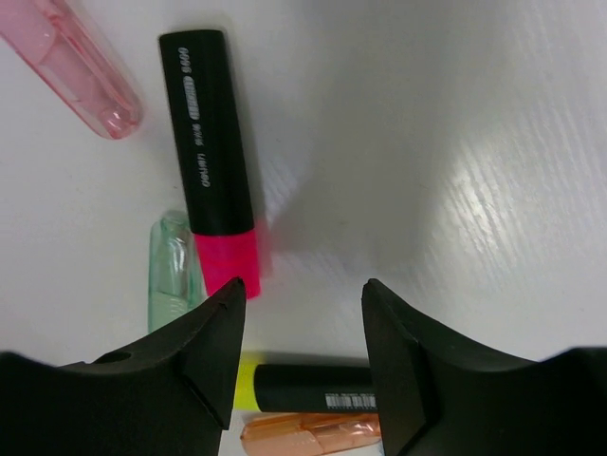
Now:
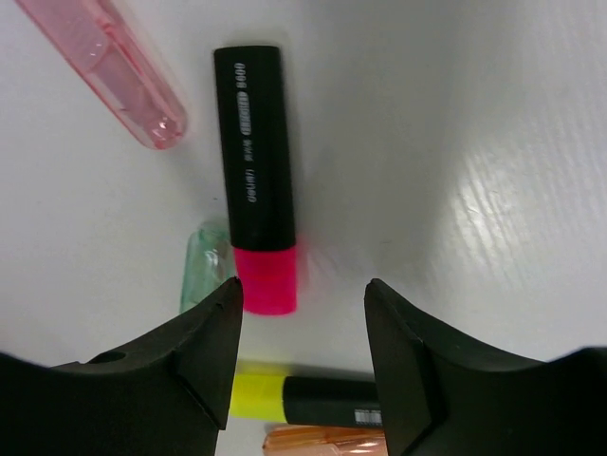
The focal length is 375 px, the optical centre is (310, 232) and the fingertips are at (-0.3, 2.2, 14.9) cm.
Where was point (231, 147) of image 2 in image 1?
[182, 133]
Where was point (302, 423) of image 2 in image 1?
[275, 410]
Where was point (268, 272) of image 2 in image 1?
[228, 256]
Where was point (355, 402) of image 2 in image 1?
[327, 387]
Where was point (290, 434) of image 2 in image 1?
[268, 424]
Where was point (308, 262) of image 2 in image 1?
[270, 247]
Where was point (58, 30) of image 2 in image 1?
[6, 23]
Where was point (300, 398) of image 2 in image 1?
[272, 385]
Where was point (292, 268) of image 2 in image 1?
[253, 252]
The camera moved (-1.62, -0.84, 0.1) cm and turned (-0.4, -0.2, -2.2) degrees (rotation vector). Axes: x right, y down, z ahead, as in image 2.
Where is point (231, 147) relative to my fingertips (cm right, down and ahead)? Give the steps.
Match in image 1: (182, 133)
Lens distortion: small
Without the rotation = (182, 133) rotated by (0.4, 0.2, 2.2) degrees = (187, 125)
Disparity in x = 187 − 231 = -44 px
Pixels from centre = 187 − 310 = -123 px
Depth = (focal length × move right − pixels from centre × move ahead) / disparity = (375 × (-1.62) − (-123) × 0.1) / (-44) = (-607.5 − (-12.3)) / (-44) = -595.2 / (-44) = 13.5 cm
Right of the camera = (x − centre x) × depth / focal length = (231 − 310) × 13.5 / 375 = -2.8 cm
Down from the camera = (y − centre y) × depth / focal length = (147 − 232) × 13.5 / 375 = -3.1 cm
Offset = (right, down, depth) − fingertips = (-2.8, -3.1, 13.5) − (-0.3, 2.2, 14.9) = (-2.5, -5.3, -1.4) cm
Is that point where the fingertips would close? no
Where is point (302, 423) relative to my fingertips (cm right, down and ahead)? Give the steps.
Match in image 1: (275, 410)
Lens distortion: small
Without the rotation = (275, 410) rotated by (0.4, 0.2, 2.2) degrees = (270, 405)
Disparity in x = 270 − 302 = -32 px
Pixels from centre = 270 − 310 = -40 px
Depth = (focal length × move right − pixels from centre × move ahead) / disparity = (375 × (-1.62) − (-40) × 0.1) / (-32) = (-607.5 − (-4)) / (-32) = -603.5 / (-32) = 18.9 cm
Right of the camera = (x − centre x) × depth / focal length = (302 − 310) × 18.9 / 375 = -0.4 cm
Down from the camera = (y − centre y) × depth / focal length = (423 − 232) × 18.9 / 375 = 9.6 cm
Offset = (right, down, depth) − fingertips = (-0.4, 9.6, 18.9) − (-0.3, 2.2, 14.9) = (-0.1, 7.4, 4.0) cm
Is that point where the fingertips would close? no
